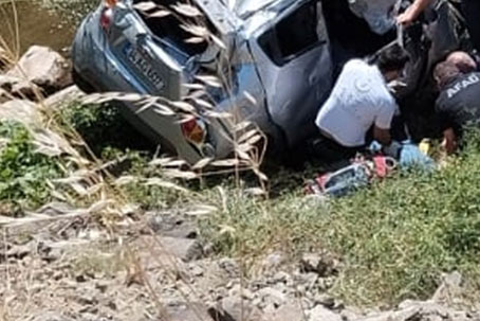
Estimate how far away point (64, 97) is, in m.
11.430
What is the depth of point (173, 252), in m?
7.039
